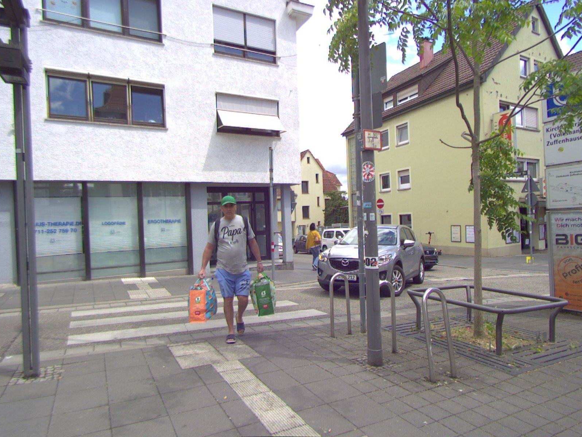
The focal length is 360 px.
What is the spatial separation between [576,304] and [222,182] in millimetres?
10527

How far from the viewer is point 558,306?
643cm

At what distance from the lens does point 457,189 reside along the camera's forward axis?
19894 millimetres

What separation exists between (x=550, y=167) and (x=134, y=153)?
32.0ft

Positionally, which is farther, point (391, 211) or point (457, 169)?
point (391, 211)

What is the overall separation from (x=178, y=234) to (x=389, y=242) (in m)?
6.31

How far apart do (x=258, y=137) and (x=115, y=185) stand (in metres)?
4.65

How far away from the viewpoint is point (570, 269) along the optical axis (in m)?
6.31

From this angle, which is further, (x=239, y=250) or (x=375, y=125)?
(x=239, y=250)

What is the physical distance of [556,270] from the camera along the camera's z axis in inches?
257

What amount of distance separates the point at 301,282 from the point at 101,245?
570 centimetres

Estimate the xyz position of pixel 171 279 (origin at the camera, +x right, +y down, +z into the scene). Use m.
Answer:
(-3.19, 1.57, 9.46)

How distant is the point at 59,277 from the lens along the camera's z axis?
9.29m

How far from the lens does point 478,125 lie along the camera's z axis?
4.72 m

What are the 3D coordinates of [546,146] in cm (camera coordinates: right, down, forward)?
(458, -123, 655)

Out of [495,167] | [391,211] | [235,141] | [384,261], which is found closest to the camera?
[495,167]

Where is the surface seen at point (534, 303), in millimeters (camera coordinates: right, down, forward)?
(4542, 1524, 6785)

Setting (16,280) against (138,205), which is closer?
(16,280)

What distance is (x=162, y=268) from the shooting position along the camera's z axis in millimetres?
10623

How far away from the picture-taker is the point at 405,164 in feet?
76.2

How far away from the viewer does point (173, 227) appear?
10959 mm

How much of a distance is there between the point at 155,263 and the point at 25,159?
7.64 m

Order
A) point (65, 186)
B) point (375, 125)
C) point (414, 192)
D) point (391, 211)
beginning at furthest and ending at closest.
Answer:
point (391, 211) > point (414, 192) > point (65, 186) > point (375, 125)
